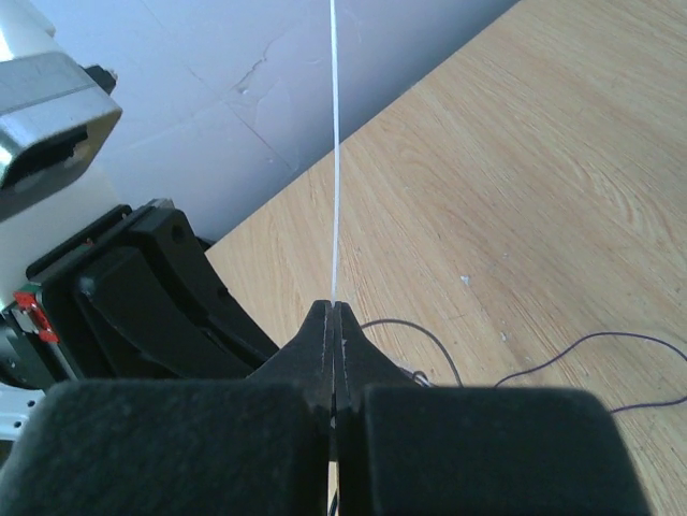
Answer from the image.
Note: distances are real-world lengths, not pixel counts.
the spot at pixel column 108, row 205 distance from the spot at pixel column 538, row 245 = 35 cm
farther one between the spot at pixel column 298, row 123 and the spot at pixel column 488, row 41 = the spot at pixel column 298, row 123
the spot at pixel column 327, row 310 z distance from camera = 13 cm
the spot at pixel column 298, row 123 ↔ the spot at pixel column 488, row 41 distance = 28 cm
the spot at pixel column 546, row 306 z-depth = 36 cm
